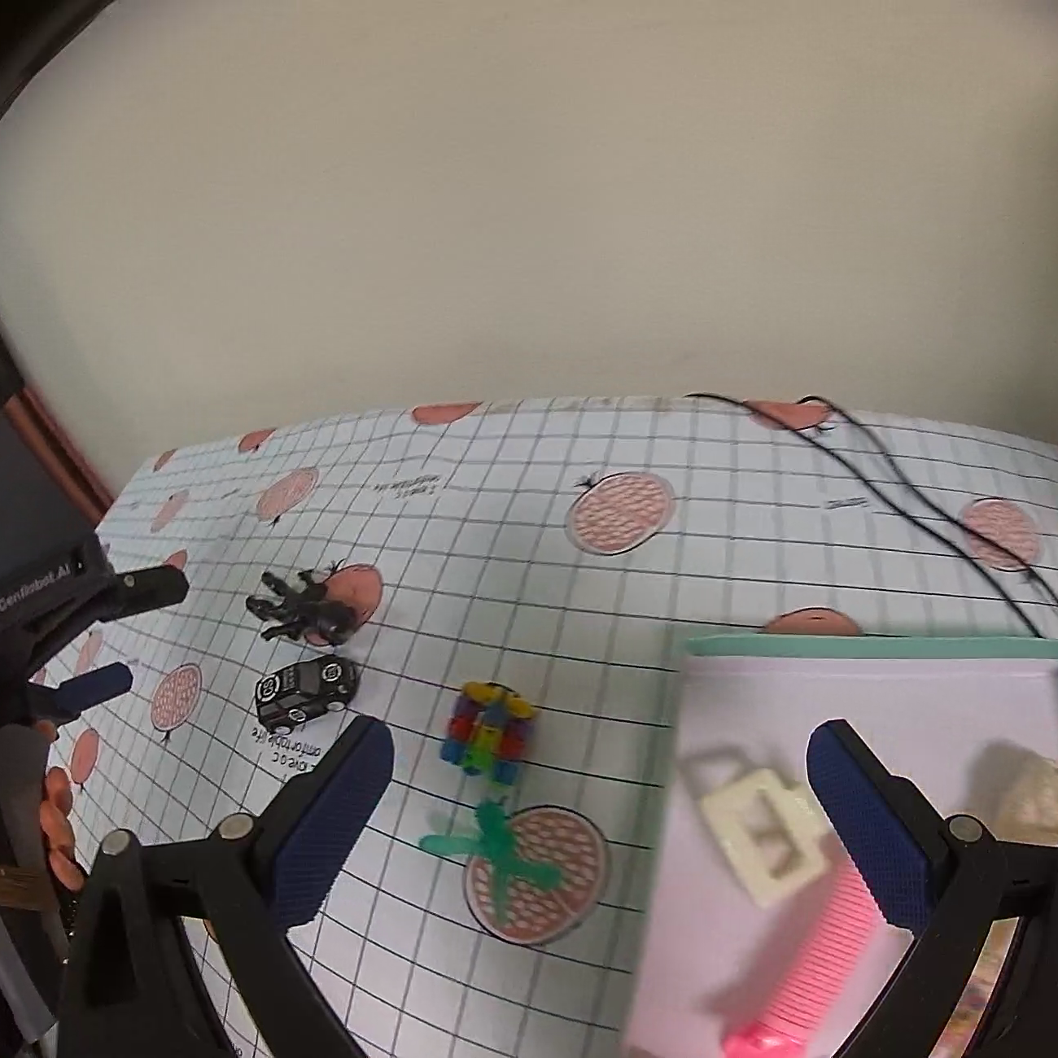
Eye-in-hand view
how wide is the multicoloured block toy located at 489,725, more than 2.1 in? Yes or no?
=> no
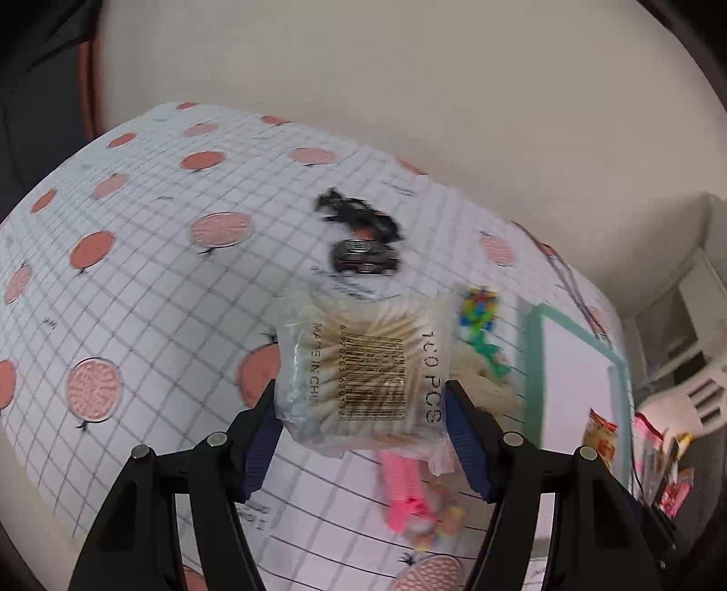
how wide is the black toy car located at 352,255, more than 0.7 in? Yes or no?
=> yes
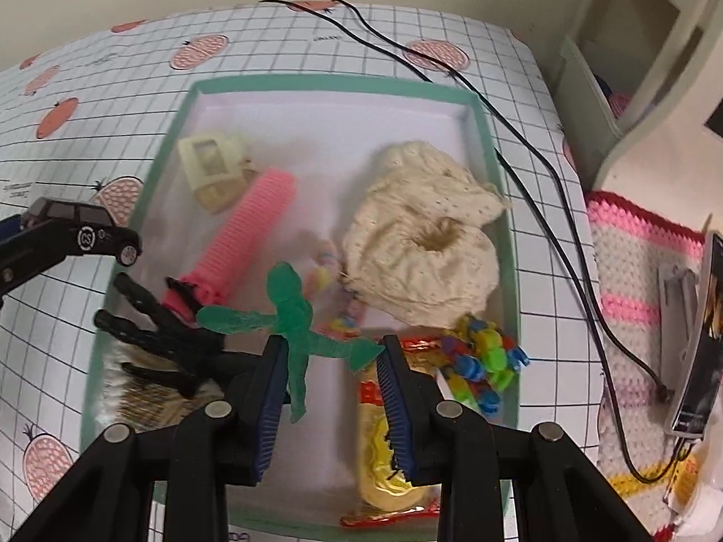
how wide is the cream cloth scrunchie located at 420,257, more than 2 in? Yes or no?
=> yes
